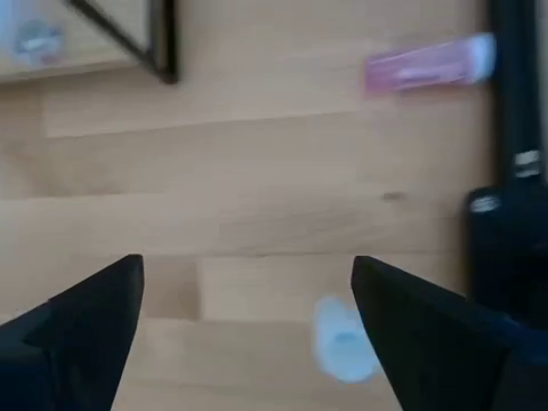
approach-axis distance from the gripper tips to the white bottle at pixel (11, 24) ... 5.0 inches
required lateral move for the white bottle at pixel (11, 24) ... left
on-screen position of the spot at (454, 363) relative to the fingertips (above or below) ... below
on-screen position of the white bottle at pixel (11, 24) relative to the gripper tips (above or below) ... above
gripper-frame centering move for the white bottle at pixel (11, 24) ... left: 4.9 inches, then up: 3.0 inches
